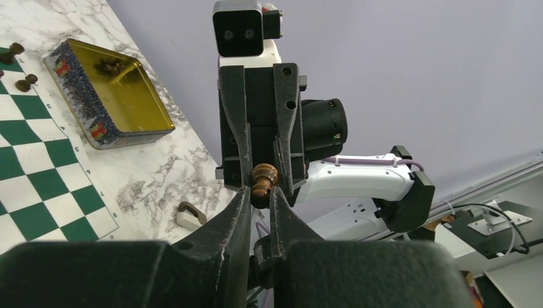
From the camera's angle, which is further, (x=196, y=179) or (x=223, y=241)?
(x=196, y=179)

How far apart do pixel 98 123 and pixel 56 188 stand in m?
0.119

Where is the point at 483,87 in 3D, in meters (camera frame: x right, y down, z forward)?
(0.538, -0.179, 0.706)

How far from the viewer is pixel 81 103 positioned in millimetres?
428

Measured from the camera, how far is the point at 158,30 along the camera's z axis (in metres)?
0.738

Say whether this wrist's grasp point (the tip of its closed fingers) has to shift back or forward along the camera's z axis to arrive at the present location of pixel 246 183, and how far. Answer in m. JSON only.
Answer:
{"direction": "forward", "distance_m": 0.021}

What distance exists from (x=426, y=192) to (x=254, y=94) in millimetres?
313

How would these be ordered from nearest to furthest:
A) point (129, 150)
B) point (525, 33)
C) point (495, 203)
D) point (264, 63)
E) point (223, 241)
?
point (223, 241) < point (264, 63) < point (129, 150) < point (525, 33) < point (495, 203)

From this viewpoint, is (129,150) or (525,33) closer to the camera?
(129,150)

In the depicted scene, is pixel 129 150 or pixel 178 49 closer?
pixel 129 150

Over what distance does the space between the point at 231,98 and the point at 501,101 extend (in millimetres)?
802

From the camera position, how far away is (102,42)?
58.9cm

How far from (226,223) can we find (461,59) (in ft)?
2.672

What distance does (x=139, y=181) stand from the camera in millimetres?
495

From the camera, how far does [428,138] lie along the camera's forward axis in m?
0.766

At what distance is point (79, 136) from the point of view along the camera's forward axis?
16.50 inches

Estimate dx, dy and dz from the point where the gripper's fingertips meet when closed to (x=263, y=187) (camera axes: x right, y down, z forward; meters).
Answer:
(0.002, -0.003, 0.000)

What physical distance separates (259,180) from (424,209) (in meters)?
0.379

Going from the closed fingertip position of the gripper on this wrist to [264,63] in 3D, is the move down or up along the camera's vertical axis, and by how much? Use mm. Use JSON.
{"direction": "up", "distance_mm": 103}

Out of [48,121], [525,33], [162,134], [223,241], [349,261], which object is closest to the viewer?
[349,261]

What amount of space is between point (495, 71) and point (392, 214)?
534 millimetres

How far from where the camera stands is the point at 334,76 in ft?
2.409

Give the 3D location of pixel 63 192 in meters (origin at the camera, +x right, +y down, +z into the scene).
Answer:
(-0.275, 0.046, 0.358)

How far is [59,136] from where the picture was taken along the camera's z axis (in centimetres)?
39.2

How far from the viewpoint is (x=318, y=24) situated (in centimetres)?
69.5

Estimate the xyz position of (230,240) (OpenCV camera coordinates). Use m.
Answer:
(-0.012, 0.023, 0.077)

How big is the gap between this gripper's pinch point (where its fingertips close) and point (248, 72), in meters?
0.129
